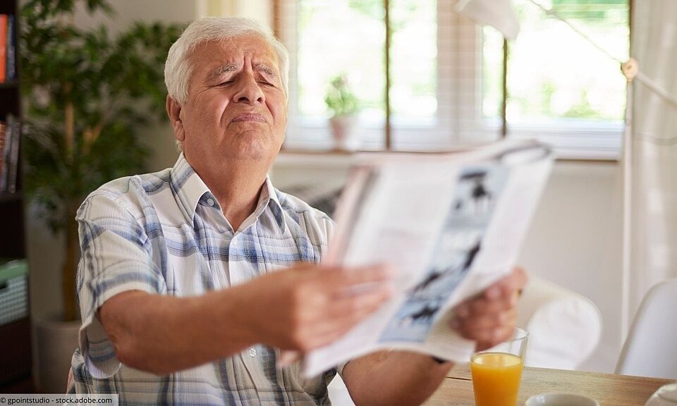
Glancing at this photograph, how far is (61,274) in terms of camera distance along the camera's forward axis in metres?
3.59

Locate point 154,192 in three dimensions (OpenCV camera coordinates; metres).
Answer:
(-0.34, -0.02, 1.44)

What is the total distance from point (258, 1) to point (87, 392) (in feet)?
8.32

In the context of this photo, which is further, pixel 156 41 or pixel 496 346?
pixel 156 41

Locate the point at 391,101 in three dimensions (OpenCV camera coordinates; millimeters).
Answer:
(244, -467, 3611)

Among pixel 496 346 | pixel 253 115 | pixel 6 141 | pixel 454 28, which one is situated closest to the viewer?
pixel 496 346

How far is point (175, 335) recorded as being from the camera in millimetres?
942

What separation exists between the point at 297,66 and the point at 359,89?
1.10 ft

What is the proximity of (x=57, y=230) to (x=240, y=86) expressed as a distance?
205 centimetres

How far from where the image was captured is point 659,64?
9.62 ft

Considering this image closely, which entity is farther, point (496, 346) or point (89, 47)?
point (89, 47)

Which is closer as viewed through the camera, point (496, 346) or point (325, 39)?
point (496, 346)

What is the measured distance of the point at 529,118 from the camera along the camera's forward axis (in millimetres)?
3412

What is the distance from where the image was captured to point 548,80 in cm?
336

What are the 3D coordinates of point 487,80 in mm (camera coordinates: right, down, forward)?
(648, -531, 3424)

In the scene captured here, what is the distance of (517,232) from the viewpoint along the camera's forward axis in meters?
0.94

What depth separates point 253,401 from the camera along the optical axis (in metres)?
1.37

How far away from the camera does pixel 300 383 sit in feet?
4.69

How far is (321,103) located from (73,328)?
151 cm

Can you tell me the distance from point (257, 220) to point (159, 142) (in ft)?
7.27

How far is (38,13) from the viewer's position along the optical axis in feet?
10.2

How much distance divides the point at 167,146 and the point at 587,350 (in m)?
2.01

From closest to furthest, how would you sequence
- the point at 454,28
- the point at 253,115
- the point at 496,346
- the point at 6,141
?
the point at 496,346 < the point at 253,115 < the point at 6,141 < the point at 454,28
